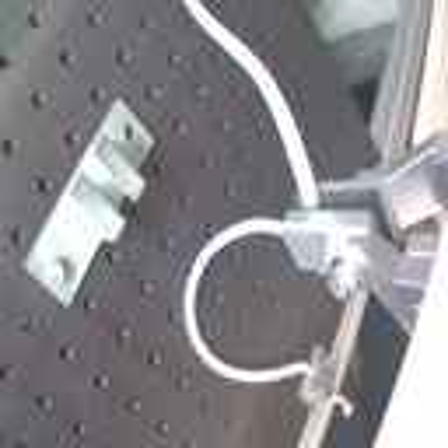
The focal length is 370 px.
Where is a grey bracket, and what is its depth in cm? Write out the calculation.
Position in the image: (89, 204)
Edges: (67, 189), (125, 222)
Size in the image = √((125 - 67)² + (222 - 189)²) = 67 px
Real size ≈ 3.1 cm
Distance = focal length × real size / size in the image = 370 × 3.1 / 67 = 17.1 cm
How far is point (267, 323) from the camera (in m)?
0.279
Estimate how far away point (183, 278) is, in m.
0.234
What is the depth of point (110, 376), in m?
0.203
